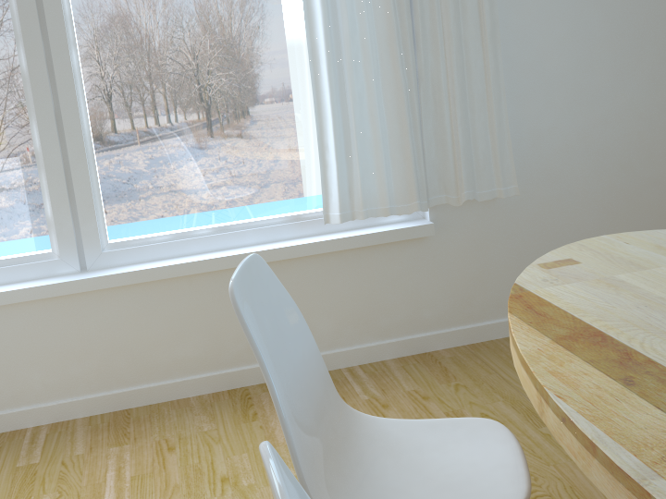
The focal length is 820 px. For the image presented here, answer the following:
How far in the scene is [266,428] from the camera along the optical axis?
2890mm

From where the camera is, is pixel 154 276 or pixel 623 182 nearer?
pixel 154 276

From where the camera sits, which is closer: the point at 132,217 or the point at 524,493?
the point at 524,493

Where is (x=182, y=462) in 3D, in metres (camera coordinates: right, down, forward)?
(-0.49, 0.69, 2.71)

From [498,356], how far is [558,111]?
3.35 ft

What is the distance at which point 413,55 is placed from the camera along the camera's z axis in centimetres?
303

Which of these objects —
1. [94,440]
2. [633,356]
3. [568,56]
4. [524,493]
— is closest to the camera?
[633,356]

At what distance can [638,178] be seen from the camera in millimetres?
3490

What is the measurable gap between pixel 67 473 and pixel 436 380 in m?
1.35

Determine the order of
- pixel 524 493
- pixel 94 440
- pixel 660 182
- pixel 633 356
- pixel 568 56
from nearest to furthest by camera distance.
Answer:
pixel 633 356 → pixel 524 493 → pixel 94 440 → pixel 568 56 → pixel 660 182

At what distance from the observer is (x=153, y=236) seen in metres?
3.14

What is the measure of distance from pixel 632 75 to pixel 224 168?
172cm

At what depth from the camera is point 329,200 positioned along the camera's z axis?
10.2ft

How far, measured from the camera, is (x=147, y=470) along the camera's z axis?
2678mm

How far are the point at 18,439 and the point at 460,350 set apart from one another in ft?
5.69

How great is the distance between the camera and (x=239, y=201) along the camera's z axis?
3.20m

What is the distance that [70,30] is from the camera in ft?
9.51

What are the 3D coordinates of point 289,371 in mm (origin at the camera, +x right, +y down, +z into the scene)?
(-87, 237, 1621)

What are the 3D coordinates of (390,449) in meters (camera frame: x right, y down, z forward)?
(0.12, 0.41, 1.71)

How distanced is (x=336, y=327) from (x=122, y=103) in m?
1.21

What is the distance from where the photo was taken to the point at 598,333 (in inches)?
58.4

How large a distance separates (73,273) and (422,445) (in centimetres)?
181

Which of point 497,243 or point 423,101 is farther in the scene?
point 497,243
